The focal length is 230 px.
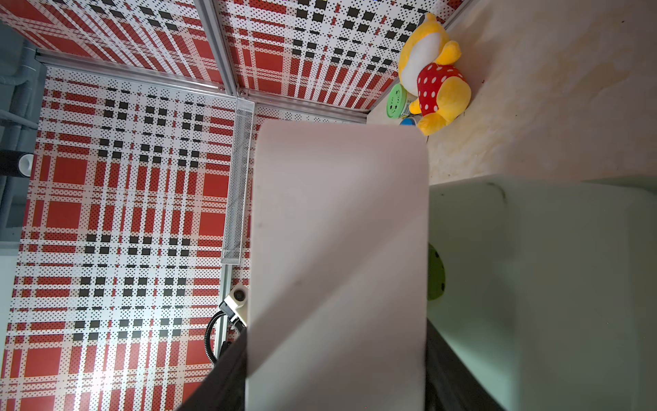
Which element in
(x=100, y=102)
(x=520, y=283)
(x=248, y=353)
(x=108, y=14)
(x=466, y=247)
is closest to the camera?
(x=248, y=353)

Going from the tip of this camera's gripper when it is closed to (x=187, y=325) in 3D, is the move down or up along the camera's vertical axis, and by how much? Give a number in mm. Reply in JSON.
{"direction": "down", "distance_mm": 300}

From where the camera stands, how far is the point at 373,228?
0.072 meters

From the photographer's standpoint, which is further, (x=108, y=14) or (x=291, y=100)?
(x=291, y=100)

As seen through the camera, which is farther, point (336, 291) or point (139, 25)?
point (139, 25)

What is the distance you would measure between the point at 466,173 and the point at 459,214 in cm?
28.8

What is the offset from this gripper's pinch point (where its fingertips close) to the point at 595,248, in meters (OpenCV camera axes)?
(0.115, -0.032, 0.005)

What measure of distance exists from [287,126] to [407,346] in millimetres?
75

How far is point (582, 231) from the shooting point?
99mm

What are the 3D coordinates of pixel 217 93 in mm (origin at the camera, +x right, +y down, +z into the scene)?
(-360, -322, 730)

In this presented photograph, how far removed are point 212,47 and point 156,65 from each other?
0.863 feet

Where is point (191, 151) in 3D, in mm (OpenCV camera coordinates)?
(-441, -149, 725)

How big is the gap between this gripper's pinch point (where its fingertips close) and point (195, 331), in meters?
0.804

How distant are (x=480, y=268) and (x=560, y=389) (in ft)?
0.162

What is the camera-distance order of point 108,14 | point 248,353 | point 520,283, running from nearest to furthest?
point 248,353 < point 520,283 < point 108,14

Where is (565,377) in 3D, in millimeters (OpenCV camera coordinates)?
(95, 66, 93)

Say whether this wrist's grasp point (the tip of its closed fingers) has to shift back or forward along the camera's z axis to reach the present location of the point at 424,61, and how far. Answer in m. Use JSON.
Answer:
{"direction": "forward", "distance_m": 0.293}

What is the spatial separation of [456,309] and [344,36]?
23.06 inches

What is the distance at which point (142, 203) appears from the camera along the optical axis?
2.245 feet

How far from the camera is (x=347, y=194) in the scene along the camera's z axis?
0.071 m

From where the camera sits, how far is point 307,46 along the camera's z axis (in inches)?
22.30

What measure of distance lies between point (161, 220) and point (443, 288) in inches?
31.82

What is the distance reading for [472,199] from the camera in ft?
0.375

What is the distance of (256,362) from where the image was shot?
0.226ft

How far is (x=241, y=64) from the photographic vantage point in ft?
2.071

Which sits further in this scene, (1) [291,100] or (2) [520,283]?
(1) [291,100]

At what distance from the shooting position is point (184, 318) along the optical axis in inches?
27.53
